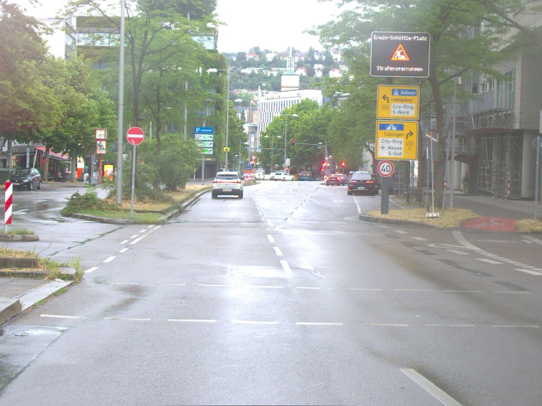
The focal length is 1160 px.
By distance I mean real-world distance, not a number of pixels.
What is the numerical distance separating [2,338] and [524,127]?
196ft

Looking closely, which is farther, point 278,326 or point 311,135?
point 311,135

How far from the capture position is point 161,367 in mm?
9512

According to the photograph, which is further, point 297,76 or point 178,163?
point 178,163

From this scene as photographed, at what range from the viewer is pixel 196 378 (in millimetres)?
9129

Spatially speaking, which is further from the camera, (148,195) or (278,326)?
(148,195)

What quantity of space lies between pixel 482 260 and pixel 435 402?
52.8 ft

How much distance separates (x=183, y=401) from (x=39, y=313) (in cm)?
526

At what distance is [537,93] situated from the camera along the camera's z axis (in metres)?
66.0

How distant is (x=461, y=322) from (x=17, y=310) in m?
4.94

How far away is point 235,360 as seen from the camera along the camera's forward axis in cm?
1006

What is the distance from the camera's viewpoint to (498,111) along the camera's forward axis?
70004 millimetres

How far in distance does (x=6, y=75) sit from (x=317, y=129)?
1335 inches

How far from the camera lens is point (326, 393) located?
8.54 meters

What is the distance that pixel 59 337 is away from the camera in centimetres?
1112

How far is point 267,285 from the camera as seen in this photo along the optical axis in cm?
1701

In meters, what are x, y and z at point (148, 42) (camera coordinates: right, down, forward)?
(-5.32, -6.94, 50.35)

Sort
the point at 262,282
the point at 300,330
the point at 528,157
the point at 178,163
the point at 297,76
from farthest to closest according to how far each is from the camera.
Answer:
the point at 528,157
the point at 178,163
the point at 297,76
the point at 262,282
the point at 300,330

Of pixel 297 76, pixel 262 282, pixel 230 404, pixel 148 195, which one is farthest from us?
pixel 148 195

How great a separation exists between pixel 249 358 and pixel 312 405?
7.27 ft

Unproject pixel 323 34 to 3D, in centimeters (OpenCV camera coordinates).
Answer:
(217, -693, 4809)

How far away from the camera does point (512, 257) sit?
25222 millimetres

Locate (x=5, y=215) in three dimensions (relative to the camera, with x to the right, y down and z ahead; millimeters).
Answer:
(-6310, 295, 27497)
